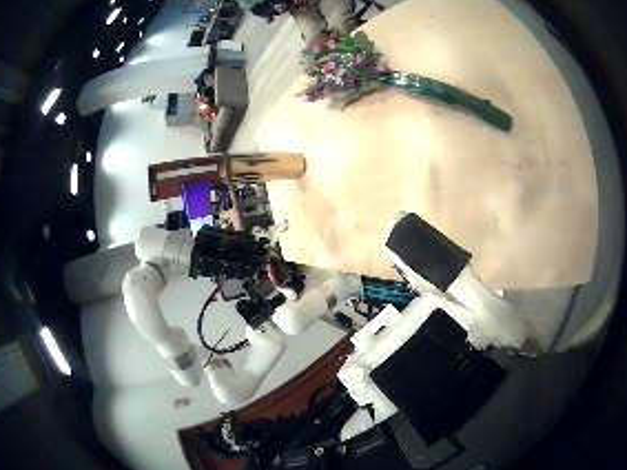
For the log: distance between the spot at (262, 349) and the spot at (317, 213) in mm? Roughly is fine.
499mm
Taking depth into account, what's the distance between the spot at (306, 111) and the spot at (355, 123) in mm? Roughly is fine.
238mm
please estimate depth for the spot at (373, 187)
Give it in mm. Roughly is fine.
441mm
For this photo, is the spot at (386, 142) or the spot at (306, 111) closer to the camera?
the spot at (386, 142)
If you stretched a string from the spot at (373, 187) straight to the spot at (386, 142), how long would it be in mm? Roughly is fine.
126mm
